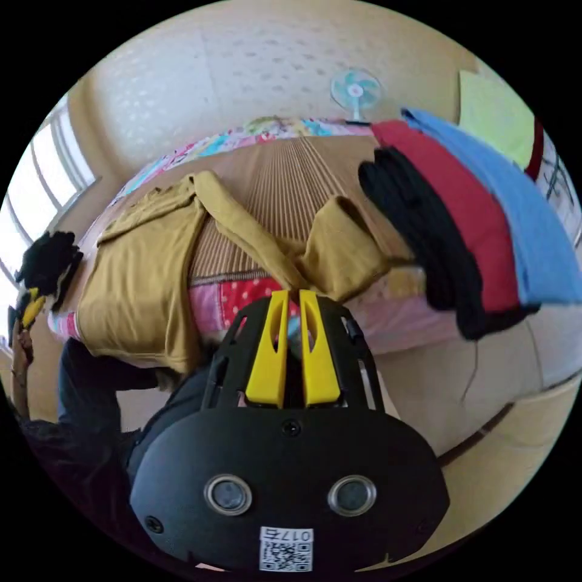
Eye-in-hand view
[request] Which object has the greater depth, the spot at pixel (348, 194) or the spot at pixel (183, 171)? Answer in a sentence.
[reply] Depth comparison of the spot at pixel (348, 194) and the spot at pixel (183, 171): the farther is the spot at pixel (183, 171).
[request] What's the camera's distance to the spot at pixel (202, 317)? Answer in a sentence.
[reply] Along the camera's viewing axis, the spot at pixel (202, 317) is 22.5 centimetres out.
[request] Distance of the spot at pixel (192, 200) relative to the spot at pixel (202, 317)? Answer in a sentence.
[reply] The spot at pixel (192, 200) lies at a distance from the spot at pixel (202, 317) of about 33.7 centimetres.
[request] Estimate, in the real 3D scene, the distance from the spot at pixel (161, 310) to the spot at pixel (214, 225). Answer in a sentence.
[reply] A string stretched from the spot at pixel (161, 310) to the spot at pixel (214, 225) would measure 19.1 centimetres.
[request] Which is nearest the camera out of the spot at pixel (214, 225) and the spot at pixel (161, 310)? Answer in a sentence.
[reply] Of the spot at pixel (214, 225) and the spot at pixel (161, 310), the one in front from the camera's view is the spot at pixel (161, 310).
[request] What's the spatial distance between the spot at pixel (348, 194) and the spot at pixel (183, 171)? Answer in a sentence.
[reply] The direct distance between the spot at pixel (348, 194) and the spot at pixel (183, 171) works out to 77.7 centimetres.
